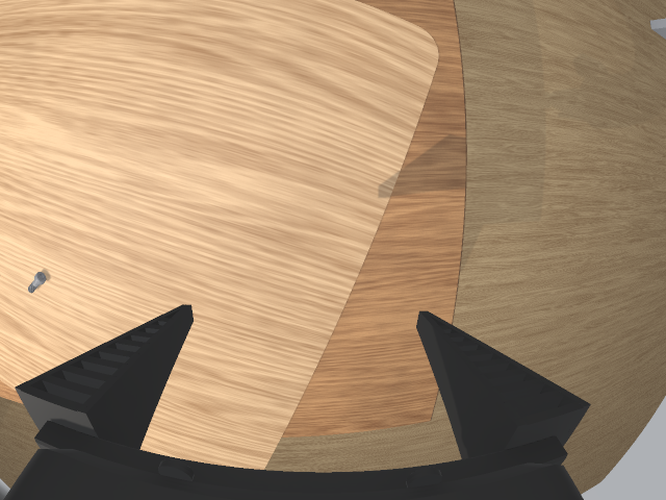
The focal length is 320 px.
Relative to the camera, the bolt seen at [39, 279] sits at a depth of 15.9 cm.
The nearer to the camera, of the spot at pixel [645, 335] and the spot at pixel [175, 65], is the spot at pixel [175, 65].
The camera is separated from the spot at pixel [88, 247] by 16.5 cm.
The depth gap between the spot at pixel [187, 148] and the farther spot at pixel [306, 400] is 6.9 cm.
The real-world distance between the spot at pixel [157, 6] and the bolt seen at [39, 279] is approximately 19.9 cm.
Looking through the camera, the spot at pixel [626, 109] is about 98.9 cm away.
